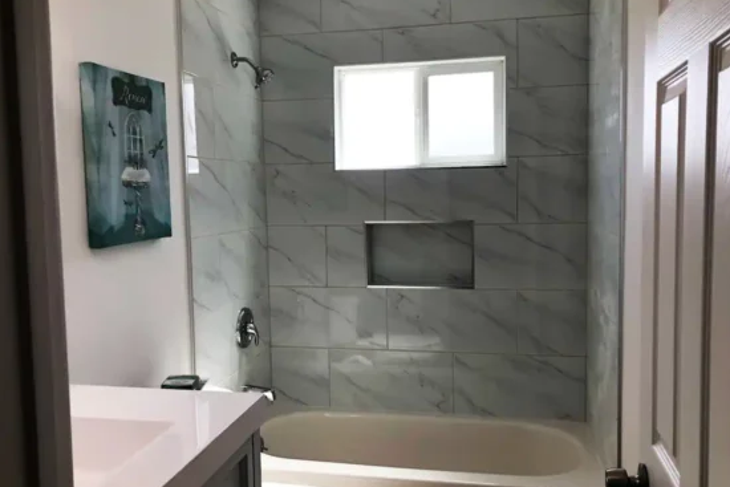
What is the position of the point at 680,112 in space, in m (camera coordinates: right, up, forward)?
(0.46, 0.19, 1.03)

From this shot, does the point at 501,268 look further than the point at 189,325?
Yes

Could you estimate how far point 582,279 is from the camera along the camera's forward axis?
3.11 metres

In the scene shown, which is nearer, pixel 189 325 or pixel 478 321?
pixel 189 325

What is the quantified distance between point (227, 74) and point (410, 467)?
6.41 feet

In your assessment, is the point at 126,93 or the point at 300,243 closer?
the point at 126,93

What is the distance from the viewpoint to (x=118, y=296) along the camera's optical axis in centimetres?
214

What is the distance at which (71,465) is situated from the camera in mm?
603

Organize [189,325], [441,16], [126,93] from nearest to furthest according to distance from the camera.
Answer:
[126,93], [189,325], [441,16]

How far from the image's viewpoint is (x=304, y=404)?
3489 millimetres

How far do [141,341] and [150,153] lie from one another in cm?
62

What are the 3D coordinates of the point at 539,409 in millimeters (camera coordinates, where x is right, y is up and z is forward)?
(795, -756, 3220)

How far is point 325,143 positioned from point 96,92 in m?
1.46

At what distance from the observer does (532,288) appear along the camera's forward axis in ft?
10.4

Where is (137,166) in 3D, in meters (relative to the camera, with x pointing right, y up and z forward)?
(-0.72, 0.24, 2.20)

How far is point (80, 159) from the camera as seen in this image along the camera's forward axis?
1.94m

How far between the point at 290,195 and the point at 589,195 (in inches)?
54.0

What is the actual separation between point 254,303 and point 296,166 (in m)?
0.68

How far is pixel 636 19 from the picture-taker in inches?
81.9

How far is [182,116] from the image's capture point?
2.58 metres

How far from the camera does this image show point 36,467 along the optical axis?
537 millimetres

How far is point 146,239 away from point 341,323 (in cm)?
134

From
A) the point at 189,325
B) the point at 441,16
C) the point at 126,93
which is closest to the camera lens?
the point at 126,93
